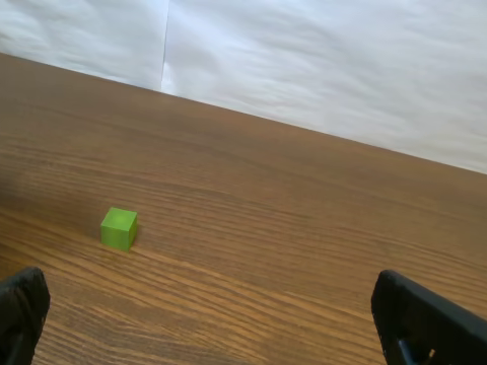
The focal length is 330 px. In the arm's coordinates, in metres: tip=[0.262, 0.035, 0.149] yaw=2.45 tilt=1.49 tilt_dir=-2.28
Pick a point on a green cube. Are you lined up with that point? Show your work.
Green cube: at (118, 227)
Spot straight below the gripper: below the picture
Offset right in the picture ≈ -0.066 m
Offset up in the picture ≈ 0.167 m
Picture right, in the arm's axes = (cos(yaw), sin(yaw)) = (cos(2.45), sin(2.45)) = (-0.770, 0.638)
Picture up, in the arm's axes = (-sin(yaw), cos(yaw)) = (-0.638, -0.770)
Move = offset right * picture right + offset up * picture up = -0.066 * (-0.770, 0.638) + 0.167 * (-0.638, -0.770) = (-0.056, -0.171) m
Goal = tip + move = (0.262, 0.035) + (-0.056, -0.171) = (0.206, -0.136) m
Length of the move = sqrt((-0.056)^2 + (-0.171)^2) = 0.180 m
Lined up (within 0.02 m)? 0.180 >= 0.02, so no
